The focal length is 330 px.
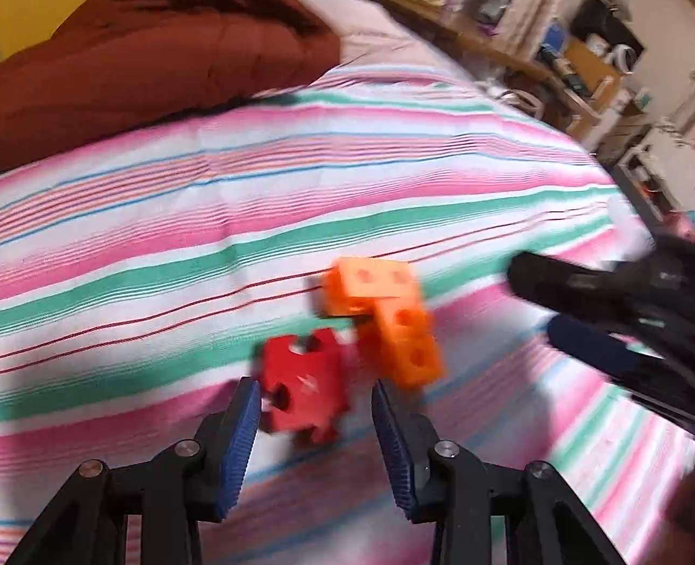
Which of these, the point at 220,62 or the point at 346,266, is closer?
the point at 346,266

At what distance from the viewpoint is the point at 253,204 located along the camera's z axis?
0.17 meters

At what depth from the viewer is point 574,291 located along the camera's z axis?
0.293ft

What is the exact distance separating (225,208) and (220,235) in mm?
18

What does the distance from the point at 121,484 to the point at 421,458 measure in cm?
7.7

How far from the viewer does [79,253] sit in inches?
4.89

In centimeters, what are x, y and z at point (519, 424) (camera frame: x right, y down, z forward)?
(9.6, 7.5, 15.1)

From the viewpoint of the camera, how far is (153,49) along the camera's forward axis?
14.1cm

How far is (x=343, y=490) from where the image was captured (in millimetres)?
113

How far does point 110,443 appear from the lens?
0.09m

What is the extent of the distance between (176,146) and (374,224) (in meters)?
0.13

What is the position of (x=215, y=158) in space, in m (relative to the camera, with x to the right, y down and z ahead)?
(-0.078, -0.076, 0.178)

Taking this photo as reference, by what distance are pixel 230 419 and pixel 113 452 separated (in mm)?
60

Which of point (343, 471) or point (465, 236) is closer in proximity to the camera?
point (343, 471)

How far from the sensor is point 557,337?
145 millimetres

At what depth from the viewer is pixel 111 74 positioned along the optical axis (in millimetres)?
135

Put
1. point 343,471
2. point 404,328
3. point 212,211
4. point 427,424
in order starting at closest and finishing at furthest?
point 427,424
point 343,471
point 404,328
point 212,211
